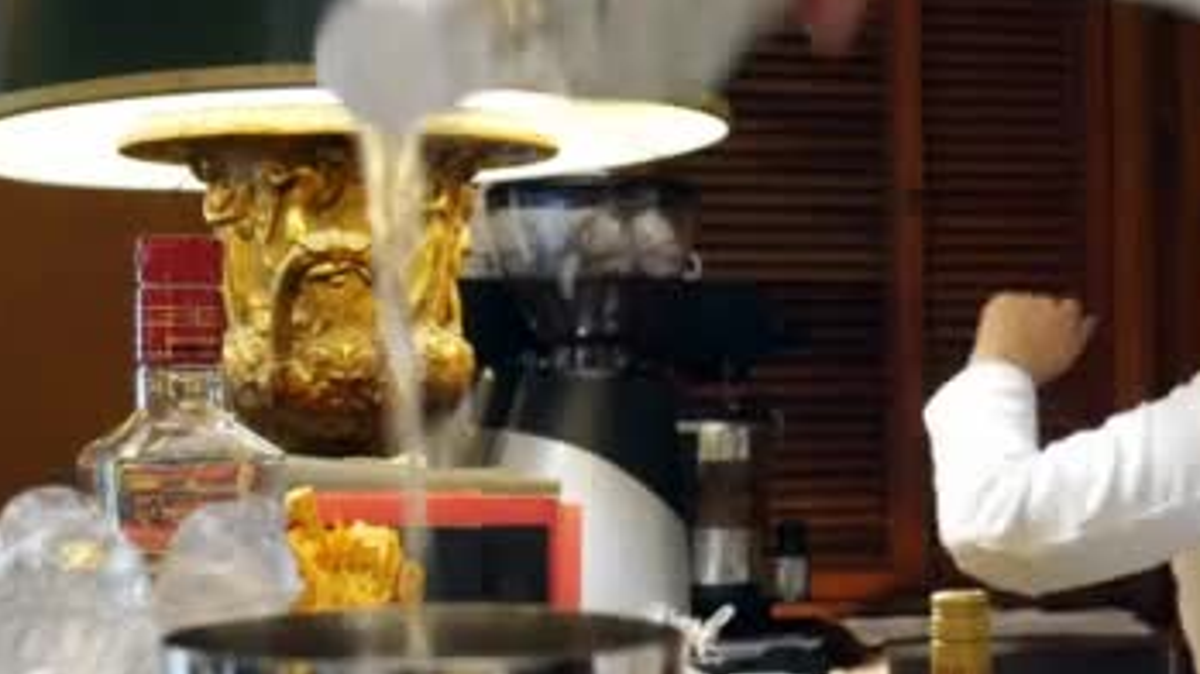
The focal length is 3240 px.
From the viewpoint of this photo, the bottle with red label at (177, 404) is 1.93 metres away.
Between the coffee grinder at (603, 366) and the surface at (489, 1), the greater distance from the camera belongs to the coffee grinder at (603, 366).
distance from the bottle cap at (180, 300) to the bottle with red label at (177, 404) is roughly 0.06 metres
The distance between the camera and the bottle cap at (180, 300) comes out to 1.94 metres.
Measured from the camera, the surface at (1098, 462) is 2.83 metres away.
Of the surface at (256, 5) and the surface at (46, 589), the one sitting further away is the surface at (256, 5).
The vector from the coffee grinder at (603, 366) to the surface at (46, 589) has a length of 1.33 metres.
